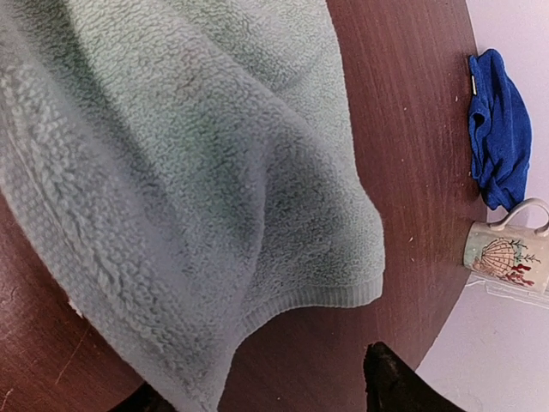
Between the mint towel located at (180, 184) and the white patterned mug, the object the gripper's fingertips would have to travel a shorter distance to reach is the mint towel.
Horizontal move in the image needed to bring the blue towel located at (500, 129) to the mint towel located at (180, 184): left.
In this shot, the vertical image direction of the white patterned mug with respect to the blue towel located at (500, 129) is down.
